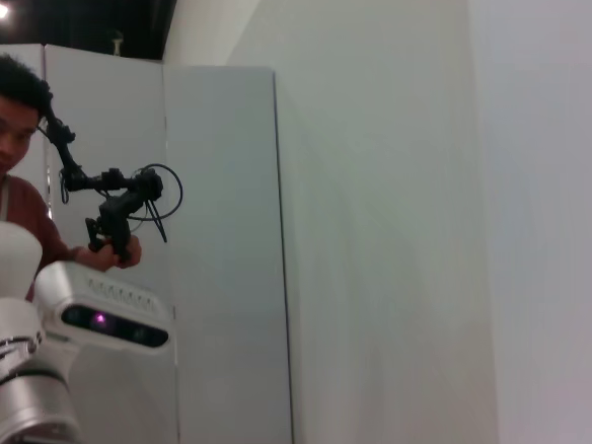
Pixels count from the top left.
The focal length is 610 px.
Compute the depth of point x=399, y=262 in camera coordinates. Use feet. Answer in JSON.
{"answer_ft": 4.0}

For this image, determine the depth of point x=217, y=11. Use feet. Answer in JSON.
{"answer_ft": 7.8}

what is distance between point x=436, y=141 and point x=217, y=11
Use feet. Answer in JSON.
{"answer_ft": 5.1}

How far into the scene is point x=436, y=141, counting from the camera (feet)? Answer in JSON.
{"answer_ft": 3.6}

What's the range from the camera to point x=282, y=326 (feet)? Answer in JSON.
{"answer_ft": 5.8}

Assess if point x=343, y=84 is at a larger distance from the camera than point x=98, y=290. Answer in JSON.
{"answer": true}

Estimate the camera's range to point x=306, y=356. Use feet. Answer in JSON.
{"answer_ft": 5.5}

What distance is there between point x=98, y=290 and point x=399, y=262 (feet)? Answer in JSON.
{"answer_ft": 3.1}

